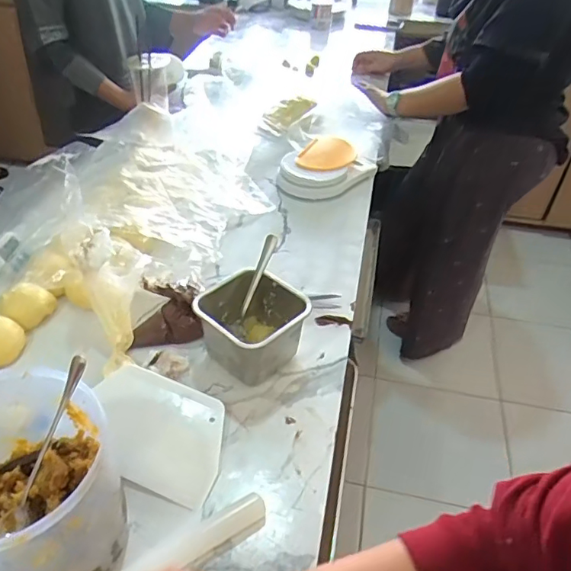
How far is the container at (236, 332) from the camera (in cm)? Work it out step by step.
Endpoints: (210, 357), (309, 299)
Actual size ≈ 14.6 cm
Size in the image = √((309 − 210)² + (357 − 299)²) = 115 px
Focal length ≈ 510 px
Depth = focal length × actual size / size in the image = 510 × 14.6 / 115 = 64.7 cm
